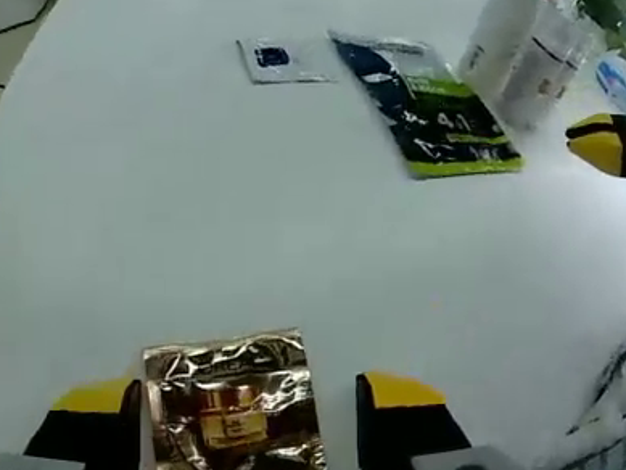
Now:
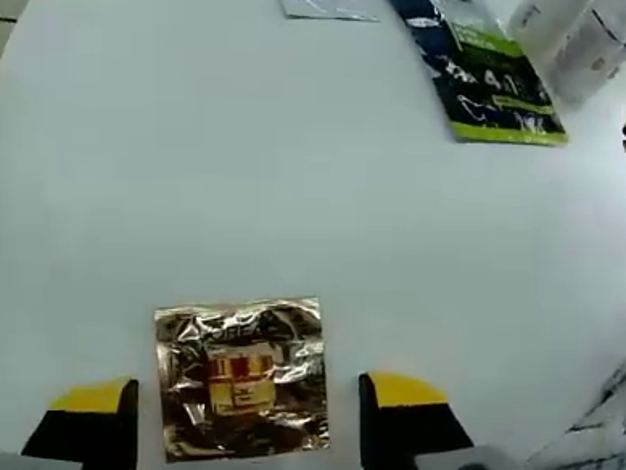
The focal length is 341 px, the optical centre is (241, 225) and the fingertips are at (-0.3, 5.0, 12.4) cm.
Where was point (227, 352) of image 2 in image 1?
[216, 385]
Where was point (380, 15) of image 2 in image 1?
[338, 75]
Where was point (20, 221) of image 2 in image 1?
[10, 270]
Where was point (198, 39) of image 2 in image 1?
[175, 104]
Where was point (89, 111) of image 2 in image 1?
[76, 169]
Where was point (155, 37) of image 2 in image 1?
[135, 103]
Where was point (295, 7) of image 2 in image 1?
[261, 73]
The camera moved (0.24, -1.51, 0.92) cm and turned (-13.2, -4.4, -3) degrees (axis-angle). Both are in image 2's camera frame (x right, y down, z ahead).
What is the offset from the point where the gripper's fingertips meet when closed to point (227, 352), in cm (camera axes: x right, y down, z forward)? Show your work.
In image 1: (216, 385)
Lens distortion: too large to triangulate
Depth ≈ 11.9 cm
Right of the camera ≈ -0.5 cm
Down from the camera ≈ 4.7 cm
From the fingertips = (right, down, depth) − fingertips = (-0.5, 4.7, 11.9) − (-0.3, 5.0, 12.4) = (-0.2, -0.3, -0.5) cm
Between the fingers? yes
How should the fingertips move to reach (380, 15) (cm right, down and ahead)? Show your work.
In image 1: (338, 75)
Lens distortion: too large to triangulate
Depth ≈ 17.4 cm
Right of the camera ≈ 8.9 cm
Down from the camera ≈ -13.4 cm
From the fingertips = (right, down, depth) − fingertips = (8.9, -13.4, 17.4) − (-0.3, 5.0, 12.4) = (9.2, -18.4, 5.0) cm
Between the fingers? no
